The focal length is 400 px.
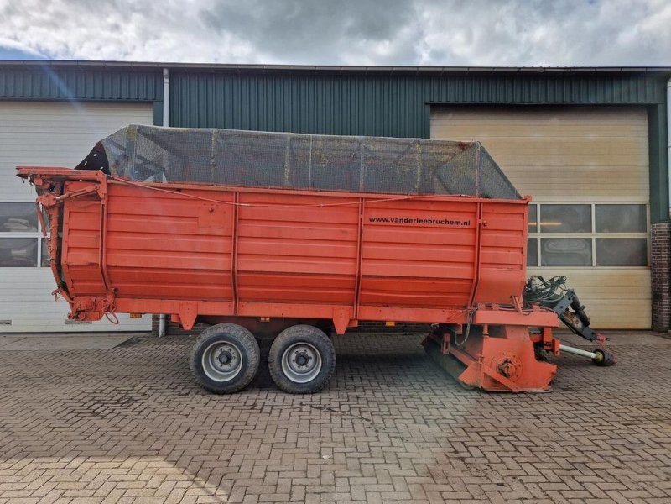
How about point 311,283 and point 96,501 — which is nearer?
point 96,501

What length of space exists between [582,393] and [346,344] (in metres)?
3.98

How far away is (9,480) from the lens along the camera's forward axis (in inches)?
123

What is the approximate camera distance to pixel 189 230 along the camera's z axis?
15.9ft

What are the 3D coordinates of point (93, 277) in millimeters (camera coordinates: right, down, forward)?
(-2898, 306, 4816)

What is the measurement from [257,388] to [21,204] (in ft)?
24.2

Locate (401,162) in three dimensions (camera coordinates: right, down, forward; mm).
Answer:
(835, -1133, 5102)

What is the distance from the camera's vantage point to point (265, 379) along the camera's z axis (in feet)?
18.4

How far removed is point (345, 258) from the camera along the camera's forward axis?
16.1ft

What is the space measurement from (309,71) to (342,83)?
0.74 m

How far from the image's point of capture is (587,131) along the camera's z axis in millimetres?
9203

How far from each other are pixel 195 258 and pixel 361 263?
6.60ft

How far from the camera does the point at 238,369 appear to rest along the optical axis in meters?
5.00

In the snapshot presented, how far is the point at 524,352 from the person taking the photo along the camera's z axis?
506 cm

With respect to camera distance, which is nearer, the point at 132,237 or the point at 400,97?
the point at 132,237

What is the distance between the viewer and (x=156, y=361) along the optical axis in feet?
21.5

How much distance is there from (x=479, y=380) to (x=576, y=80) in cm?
752

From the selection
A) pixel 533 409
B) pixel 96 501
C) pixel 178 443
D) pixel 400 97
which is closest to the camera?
pixel 96 501

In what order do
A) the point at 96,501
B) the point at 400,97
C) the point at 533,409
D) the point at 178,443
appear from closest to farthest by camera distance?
the point at 96,501 < the point at 178,443 < the point at 533,409 < the point at 400,97

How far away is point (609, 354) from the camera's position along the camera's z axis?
6.47 metres

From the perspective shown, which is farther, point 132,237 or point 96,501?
point 132,237

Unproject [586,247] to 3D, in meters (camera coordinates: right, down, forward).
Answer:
(5.71, -0.10, 9.15)

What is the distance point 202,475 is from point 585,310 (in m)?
8.94
